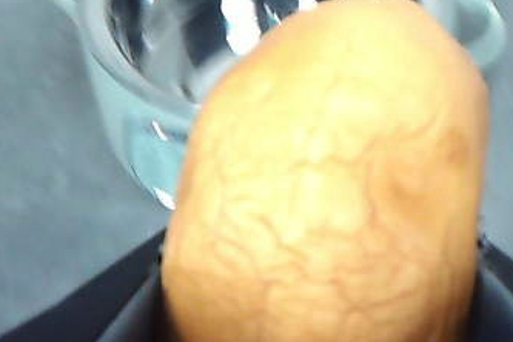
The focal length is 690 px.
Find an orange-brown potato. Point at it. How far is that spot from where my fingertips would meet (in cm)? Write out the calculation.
Where the fingertips would meet: pixel (324, 245), depth: about 13.4 cm
Orange-brown potato: pixel (321, 244), depth: about 8.8 cm
Ahead = object depth - fingertip depth = 8.8 - 13.4 = -4.6 cm
Right of the fingertips: about 0.0 cm
Down from the fingertips: about -0.9 cm
Total distance = sqrt(ahead^2 + right^2 + down^2) = sqrt((-4.6)^2 + 0.0^2 + (-0.9)^2) = 4.7 cm
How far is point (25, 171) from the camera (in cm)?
50.8
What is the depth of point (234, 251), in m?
0.091
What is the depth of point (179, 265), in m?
0.098
